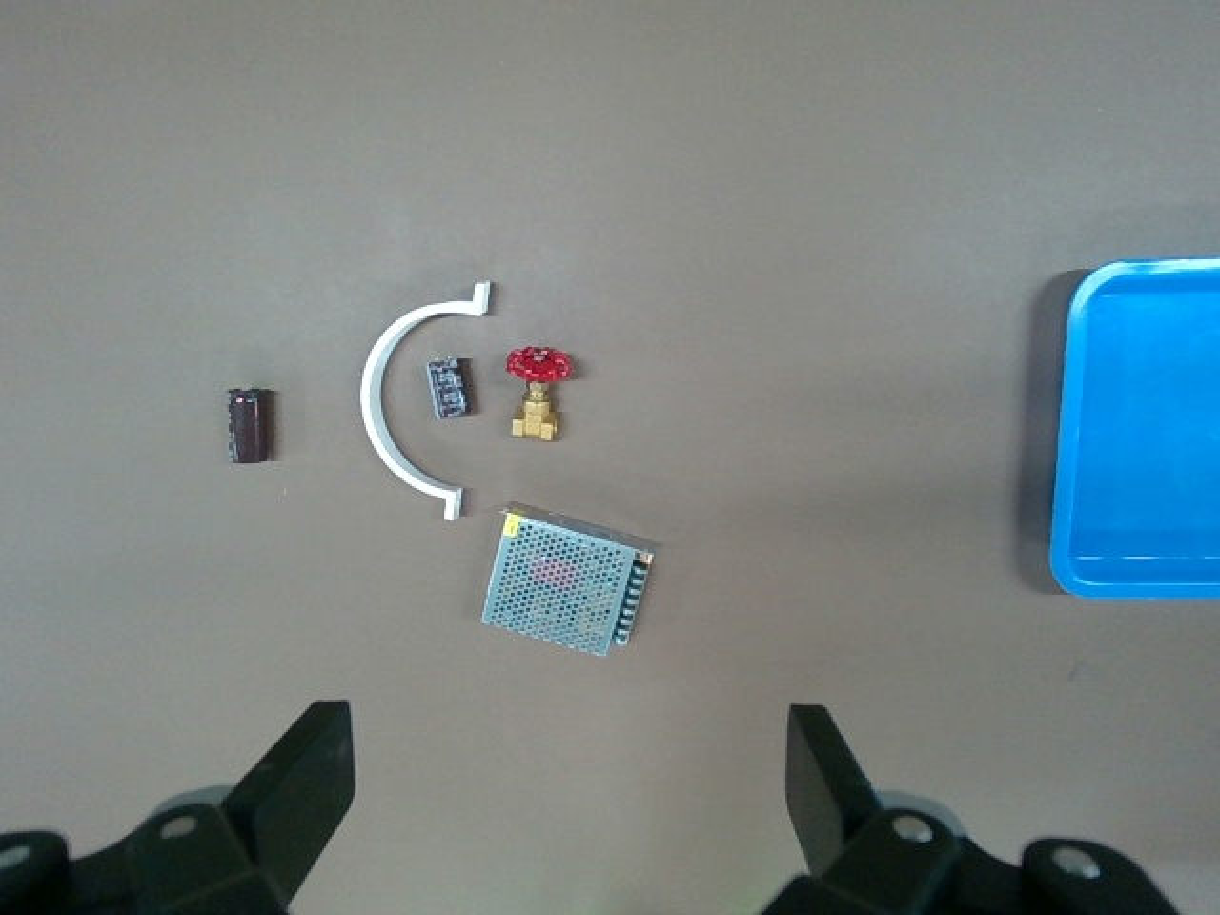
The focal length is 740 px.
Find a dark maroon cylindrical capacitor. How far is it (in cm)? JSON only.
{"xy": [248, 401], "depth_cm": 61.6}
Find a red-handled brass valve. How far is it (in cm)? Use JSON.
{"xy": [540, 366], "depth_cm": 57.7}
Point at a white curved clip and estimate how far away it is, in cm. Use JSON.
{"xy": [374, 370], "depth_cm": 60.8}
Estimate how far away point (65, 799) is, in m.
0.723
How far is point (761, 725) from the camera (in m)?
0.660
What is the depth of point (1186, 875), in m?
0.658
